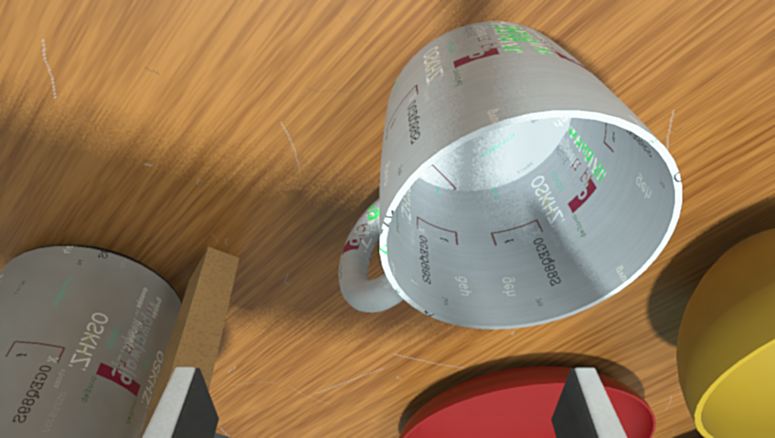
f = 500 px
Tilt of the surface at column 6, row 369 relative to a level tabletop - 90°
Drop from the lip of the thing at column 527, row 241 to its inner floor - 2.3 inches
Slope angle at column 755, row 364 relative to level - 56°
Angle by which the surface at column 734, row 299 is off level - 71°
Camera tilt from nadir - 42°
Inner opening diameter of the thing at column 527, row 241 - 2.8 inches
